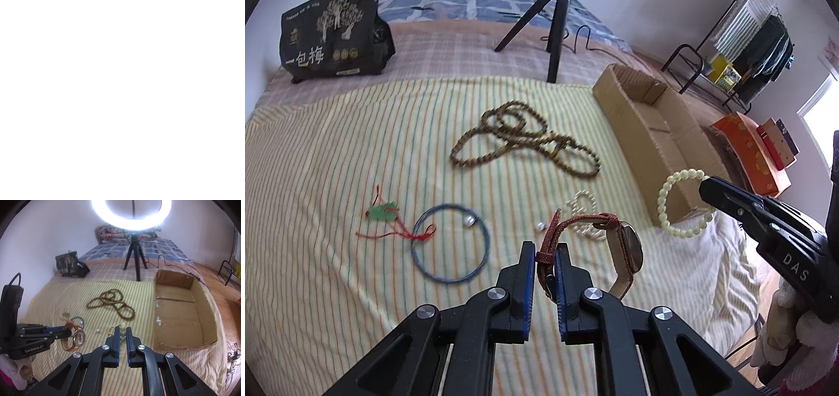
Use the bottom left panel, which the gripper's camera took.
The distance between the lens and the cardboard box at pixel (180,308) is 0.251 m.
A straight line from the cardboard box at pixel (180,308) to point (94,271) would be 0.444 m long.
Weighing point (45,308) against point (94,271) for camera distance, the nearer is point (45,308).
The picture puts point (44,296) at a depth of 0.387 m.
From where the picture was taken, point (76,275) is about 0.436 m away.
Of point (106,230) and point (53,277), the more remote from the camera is point (106,230).
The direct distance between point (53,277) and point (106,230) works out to 0.833 m.
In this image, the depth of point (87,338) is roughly 0.234 m.
